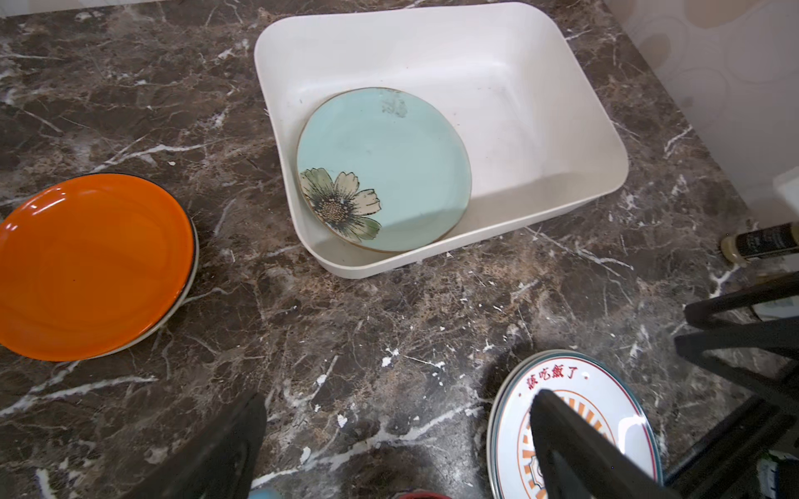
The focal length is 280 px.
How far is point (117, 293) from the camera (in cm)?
24.4
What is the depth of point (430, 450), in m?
0.27
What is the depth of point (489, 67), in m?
0.41
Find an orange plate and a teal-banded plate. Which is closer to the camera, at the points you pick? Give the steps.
Orange plate: at (98, 241), depth ≈ 25.2 cm
Teal-banded plate: at (384, 170), depth ≈ 31.9 cm
Depths: 25.2 < 31.9
Closer to the camera: orange plate
